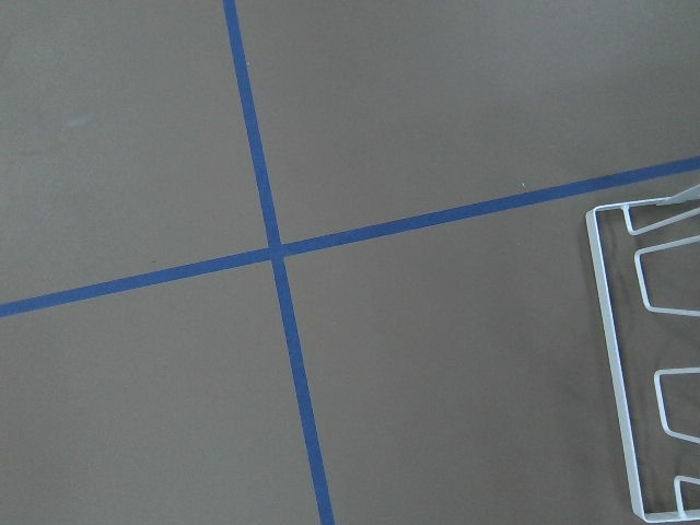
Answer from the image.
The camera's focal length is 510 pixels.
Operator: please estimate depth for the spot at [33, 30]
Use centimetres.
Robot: ~44.3 centimetres
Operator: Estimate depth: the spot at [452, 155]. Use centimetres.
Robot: ~41.0 centimetres
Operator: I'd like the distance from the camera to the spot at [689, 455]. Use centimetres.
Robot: ~37.2 centimetres
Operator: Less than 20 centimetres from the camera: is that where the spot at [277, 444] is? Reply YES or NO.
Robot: NO
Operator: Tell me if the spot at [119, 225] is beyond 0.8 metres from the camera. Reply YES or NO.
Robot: NO
